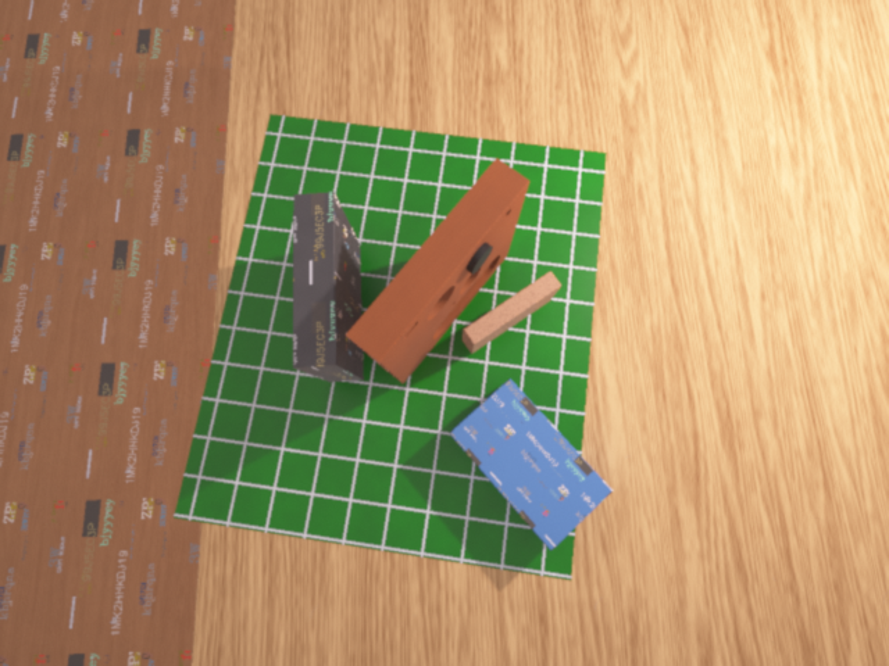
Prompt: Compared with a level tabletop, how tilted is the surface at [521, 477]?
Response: Approx. 0°.

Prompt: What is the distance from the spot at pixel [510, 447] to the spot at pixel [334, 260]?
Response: Approx. 23.5 cm.

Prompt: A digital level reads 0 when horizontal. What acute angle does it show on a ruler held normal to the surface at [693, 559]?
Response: Approx. 90°.

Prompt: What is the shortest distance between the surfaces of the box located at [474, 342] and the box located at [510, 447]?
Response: Approx. 4.5 cm.

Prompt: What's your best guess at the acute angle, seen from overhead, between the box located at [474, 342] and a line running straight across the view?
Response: Approx. 34°.

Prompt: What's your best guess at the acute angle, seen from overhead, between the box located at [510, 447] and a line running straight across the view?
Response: Approx. 49°.

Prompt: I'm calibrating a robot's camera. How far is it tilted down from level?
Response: Approx. 78°.

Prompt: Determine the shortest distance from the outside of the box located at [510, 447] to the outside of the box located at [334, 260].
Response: Approx. 10.6 cm.

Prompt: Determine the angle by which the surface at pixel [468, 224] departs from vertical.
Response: Approx. 90°.

